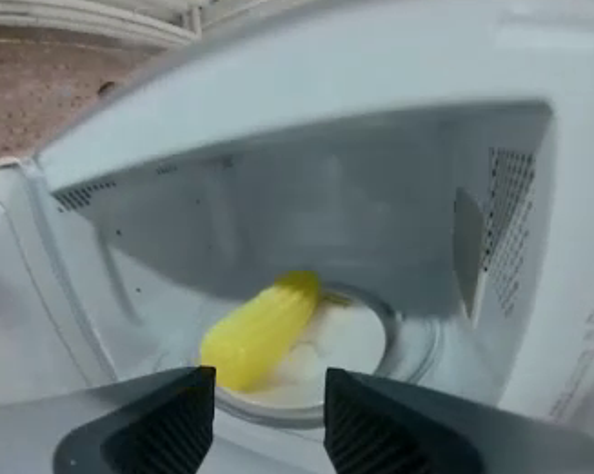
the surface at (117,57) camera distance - 227.6 cm
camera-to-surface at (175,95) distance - 10.3 cm
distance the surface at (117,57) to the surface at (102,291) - 334.7 cm
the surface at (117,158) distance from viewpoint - 12.8 cm
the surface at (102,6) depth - 165.2 cm
